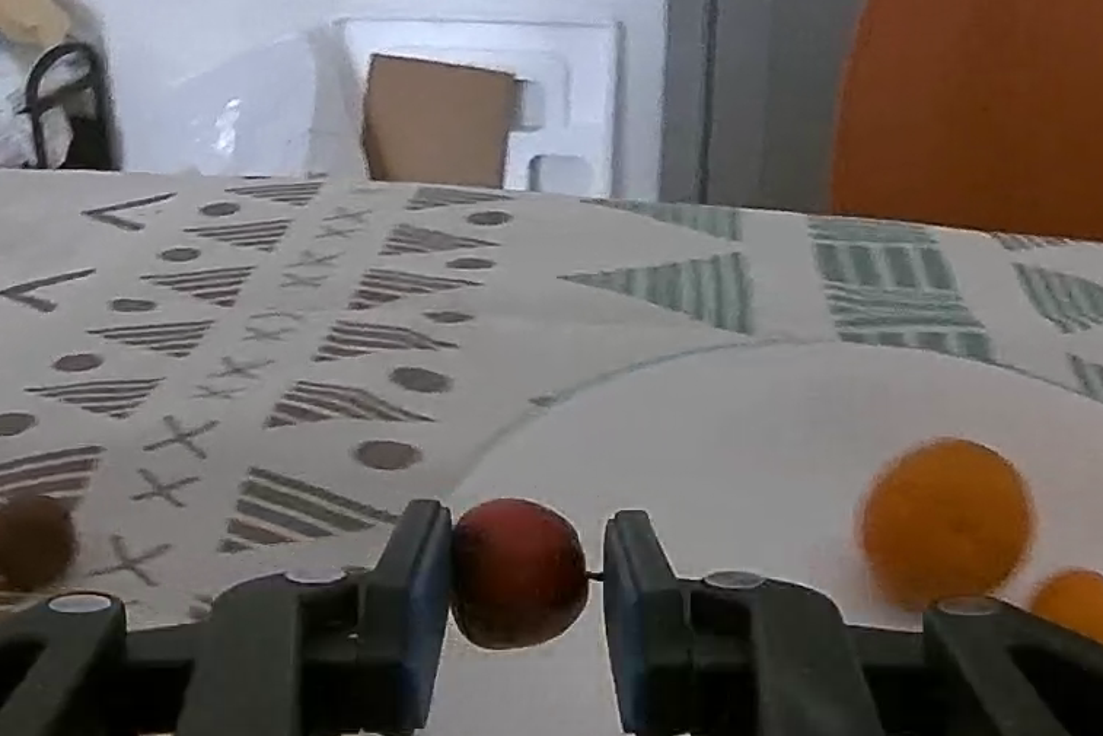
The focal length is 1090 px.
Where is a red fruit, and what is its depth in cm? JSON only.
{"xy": [516, 592], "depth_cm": 12.0}
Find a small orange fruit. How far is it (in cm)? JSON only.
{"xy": [944, 519], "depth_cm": 24.0}
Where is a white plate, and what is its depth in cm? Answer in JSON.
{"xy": [751, 453], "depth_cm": 28.4}
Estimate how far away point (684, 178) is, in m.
1.742
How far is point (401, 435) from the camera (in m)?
0.321
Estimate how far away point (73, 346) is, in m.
0.376
